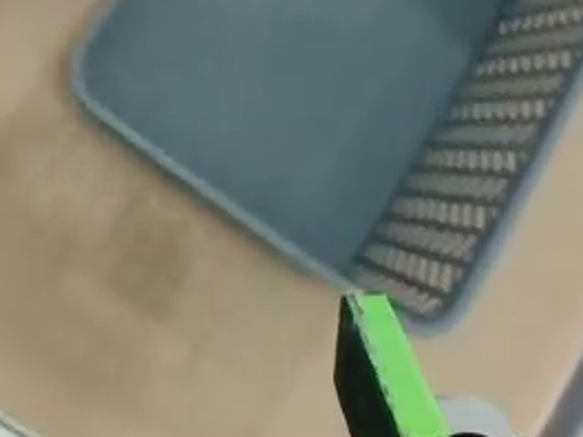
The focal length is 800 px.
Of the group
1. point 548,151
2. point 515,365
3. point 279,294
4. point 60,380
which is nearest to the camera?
point 548,151

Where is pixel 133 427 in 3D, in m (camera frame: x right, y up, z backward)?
(-0.093, -0.127, -0.465)

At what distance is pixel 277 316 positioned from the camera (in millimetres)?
490

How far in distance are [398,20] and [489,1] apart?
0.073 metres

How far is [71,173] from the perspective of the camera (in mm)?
442

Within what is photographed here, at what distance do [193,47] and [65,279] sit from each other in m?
0.153

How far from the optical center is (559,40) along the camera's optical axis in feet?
1.443

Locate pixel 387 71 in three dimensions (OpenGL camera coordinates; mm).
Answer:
(61, 92, -499)

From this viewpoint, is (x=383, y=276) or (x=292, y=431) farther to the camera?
(x=292, y=431)

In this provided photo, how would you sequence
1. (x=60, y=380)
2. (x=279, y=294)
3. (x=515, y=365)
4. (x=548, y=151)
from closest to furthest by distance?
(x=548, y=151)
(x=60, y=380)
(x=279, y=294)
(x=515, y=365)

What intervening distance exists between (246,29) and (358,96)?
0.082 metres

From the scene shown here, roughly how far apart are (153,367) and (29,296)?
84mm

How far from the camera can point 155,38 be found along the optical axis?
44.8 cm

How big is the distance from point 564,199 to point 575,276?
5.8 centimetres

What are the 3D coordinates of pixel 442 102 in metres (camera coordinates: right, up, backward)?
(0.099, 0.074, -0.513)

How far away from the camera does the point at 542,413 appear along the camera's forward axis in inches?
22.25

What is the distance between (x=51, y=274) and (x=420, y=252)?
0.682ft

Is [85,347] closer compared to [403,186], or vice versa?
[85,347]

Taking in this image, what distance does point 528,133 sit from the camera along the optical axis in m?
0.415

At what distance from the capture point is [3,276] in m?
0.433

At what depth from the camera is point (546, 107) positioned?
0.416 metres

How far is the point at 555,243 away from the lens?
0.556 meters
